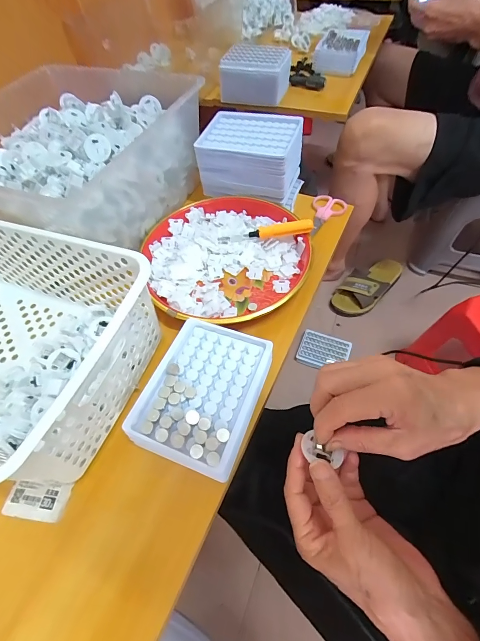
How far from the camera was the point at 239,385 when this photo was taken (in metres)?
0.307

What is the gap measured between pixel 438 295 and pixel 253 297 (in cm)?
79.5

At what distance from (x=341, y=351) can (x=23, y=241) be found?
0.749 m

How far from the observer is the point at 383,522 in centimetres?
25.1

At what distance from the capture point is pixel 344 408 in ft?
0.744

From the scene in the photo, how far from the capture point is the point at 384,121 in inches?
25.05

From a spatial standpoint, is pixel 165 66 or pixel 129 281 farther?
pixel 165 66

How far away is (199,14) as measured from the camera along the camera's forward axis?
75.2 cm

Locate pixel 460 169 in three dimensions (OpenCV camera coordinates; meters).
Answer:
(0.461, -0.315, 0.675)

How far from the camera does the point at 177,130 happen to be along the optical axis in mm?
447

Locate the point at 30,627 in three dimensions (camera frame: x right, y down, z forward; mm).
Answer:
(-156, 228, 240)

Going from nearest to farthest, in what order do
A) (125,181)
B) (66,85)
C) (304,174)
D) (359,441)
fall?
1. (359,441)
2. (125,181)
3. (66,85)
4. (304,174)

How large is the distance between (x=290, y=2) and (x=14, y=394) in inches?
43.10

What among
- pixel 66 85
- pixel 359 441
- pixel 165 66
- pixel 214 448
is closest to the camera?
pixel 359 441

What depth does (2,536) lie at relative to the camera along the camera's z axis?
279 millimetres

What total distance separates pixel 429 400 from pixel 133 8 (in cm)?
101.6

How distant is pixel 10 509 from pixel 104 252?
0.811 feet

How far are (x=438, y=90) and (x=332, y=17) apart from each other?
1.146ft

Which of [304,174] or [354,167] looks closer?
[354,167]

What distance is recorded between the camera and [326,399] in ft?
0.802

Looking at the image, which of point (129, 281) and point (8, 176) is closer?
point (129, 281)

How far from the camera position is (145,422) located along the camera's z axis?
283 mm

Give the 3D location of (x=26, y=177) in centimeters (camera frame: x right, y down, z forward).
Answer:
(-25.7, -17.1, 38.9)
